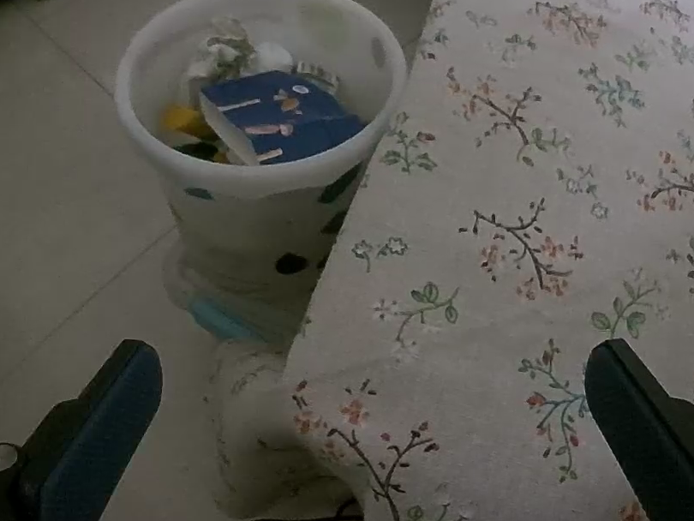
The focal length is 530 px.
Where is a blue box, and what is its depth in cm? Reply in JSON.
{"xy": [278, 124], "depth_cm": 28.9}
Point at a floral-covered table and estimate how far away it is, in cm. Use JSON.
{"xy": [693, 167], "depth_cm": 26.7}
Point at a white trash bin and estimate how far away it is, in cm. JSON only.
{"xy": [256, 210], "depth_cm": 28.2}
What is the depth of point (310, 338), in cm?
20.3
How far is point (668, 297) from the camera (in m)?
0.214
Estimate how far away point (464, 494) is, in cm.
16.3
